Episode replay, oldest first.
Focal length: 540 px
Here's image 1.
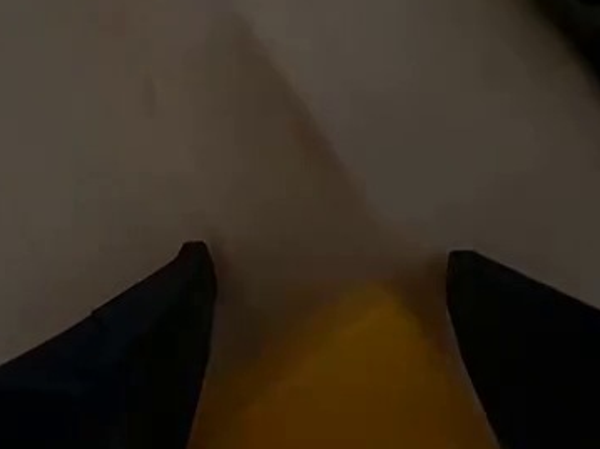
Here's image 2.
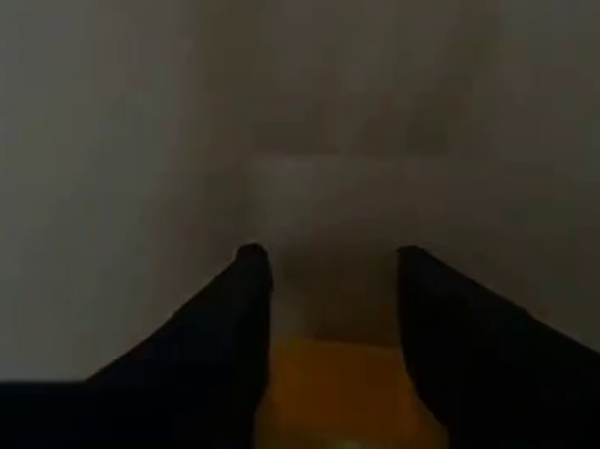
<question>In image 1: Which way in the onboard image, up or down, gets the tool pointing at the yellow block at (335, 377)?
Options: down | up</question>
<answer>down</answer>
